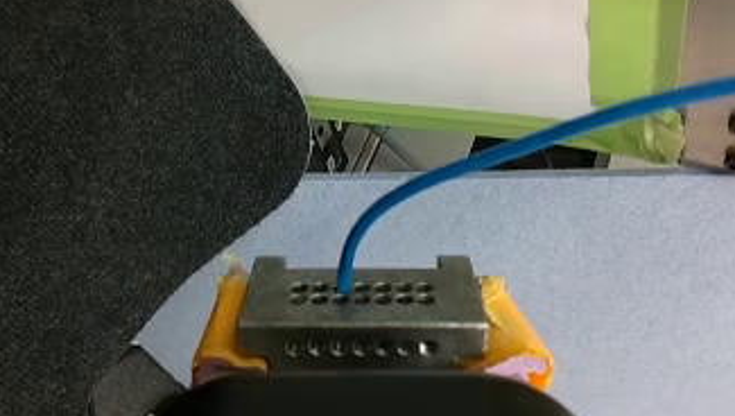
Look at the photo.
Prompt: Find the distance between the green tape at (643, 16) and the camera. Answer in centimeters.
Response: 32.5 centimeters

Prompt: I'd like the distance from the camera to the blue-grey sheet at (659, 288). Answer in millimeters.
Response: 471 millimeters

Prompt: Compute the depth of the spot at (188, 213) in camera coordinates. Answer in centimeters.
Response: 47.1 centimeters

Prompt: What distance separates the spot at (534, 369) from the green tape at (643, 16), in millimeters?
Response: 260 millimeters

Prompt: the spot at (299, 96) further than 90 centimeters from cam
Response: no

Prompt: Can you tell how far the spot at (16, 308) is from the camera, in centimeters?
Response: 40.4 centimeters

